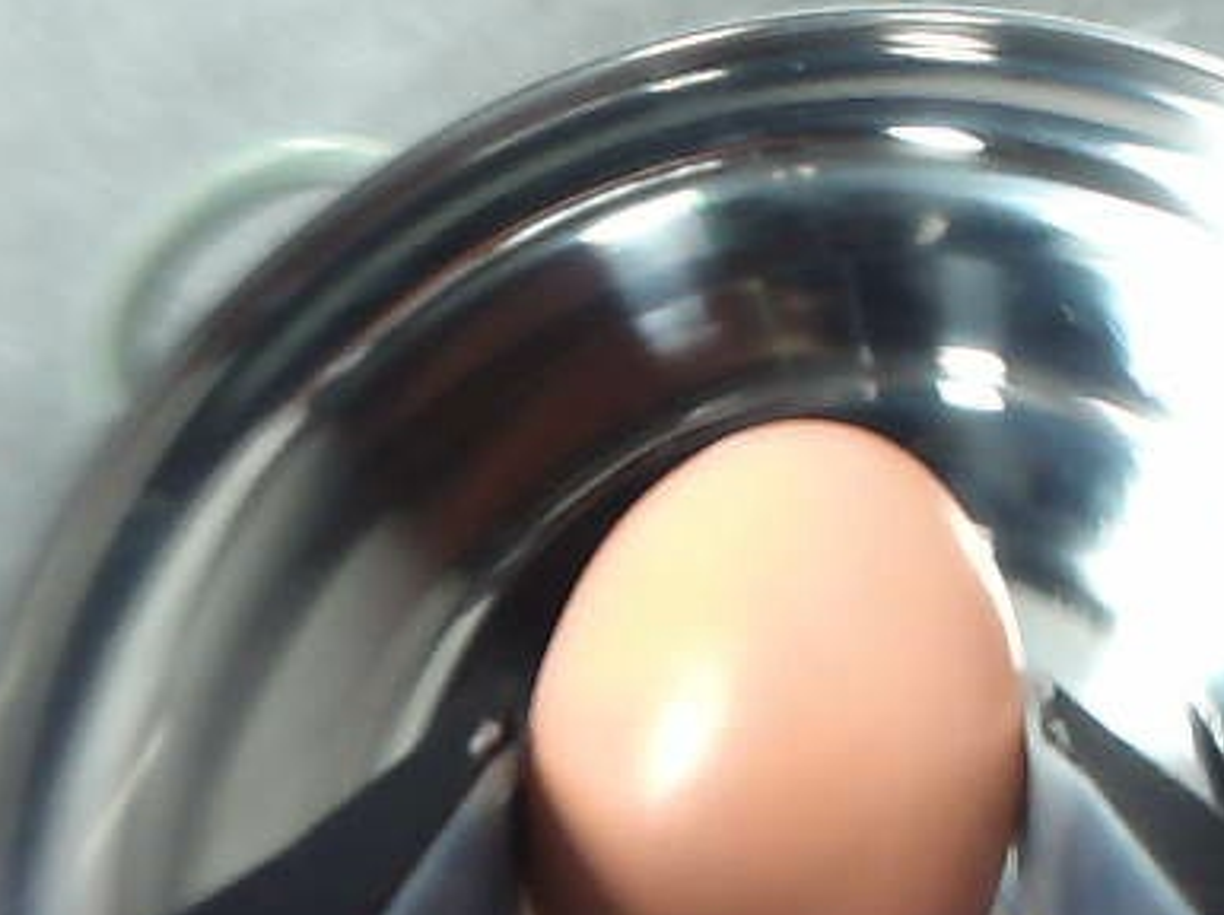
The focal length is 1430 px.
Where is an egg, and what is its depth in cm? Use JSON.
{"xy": [770, 789], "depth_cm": 10.3}
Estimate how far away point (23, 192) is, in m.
0.425
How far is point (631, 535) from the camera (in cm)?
12.3
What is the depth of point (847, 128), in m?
0.219
